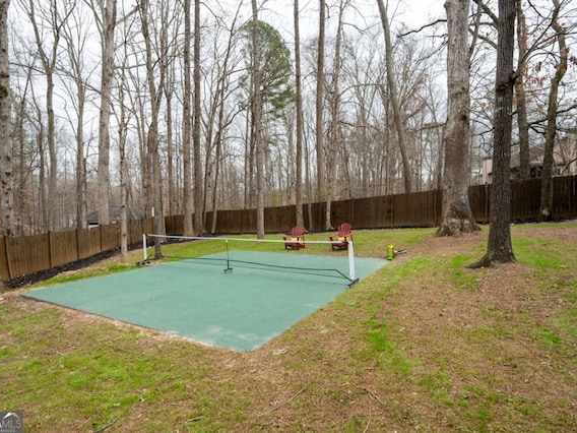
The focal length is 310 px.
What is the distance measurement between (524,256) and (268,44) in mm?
16793

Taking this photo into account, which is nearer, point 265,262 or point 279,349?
point 279,349

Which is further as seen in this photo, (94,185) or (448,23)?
(94,185)

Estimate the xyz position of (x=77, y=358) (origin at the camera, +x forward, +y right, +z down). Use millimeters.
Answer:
(3522, -2385, 1601)

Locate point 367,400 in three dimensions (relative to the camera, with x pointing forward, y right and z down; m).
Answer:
(2.51, 0.63, 1.47)

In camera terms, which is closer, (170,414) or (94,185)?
(170,414)

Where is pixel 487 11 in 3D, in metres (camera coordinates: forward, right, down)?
(11.45, 7.17, -7.40)

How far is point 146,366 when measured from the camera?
3.25m

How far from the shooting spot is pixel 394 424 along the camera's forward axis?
2253mm

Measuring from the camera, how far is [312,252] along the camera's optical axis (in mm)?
9824

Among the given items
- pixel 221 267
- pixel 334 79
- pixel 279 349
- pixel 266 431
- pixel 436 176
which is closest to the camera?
pixel 266 431

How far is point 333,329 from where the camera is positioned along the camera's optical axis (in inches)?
151

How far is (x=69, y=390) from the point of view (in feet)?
9.47

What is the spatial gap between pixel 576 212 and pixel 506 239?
28.9 feet

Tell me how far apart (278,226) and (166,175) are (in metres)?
23.2

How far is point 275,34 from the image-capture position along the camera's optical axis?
17.9 meters

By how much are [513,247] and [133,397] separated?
7.06 metres

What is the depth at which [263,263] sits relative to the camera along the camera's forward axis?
8172mm

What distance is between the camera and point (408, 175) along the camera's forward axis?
15077 millimetres

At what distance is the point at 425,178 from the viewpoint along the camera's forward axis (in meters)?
34.3

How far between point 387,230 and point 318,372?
37.9 feet

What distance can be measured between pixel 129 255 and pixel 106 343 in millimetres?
9619

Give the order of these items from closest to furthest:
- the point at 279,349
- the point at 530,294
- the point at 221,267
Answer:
the point at 279,349 → the point at 530,294 → the point at 221,267
